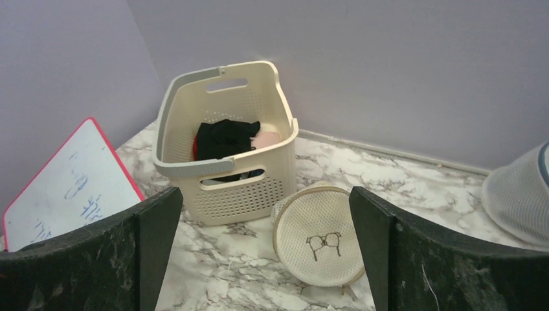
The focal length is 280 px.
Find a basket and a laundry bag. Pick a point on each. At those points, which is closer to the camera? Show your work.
Basket: pixel (237, 201), depth ≈ 53.7 cm
Laundry bag: pixel (315, 242), depth ≈ 45.1 cm
Compare the depths: 45.1 < 53.7
Closer to the camera: laundry bag
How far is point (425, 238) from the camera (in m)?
0.08
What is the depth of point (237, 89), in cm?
76.9
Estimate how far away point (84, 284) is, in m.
0.07
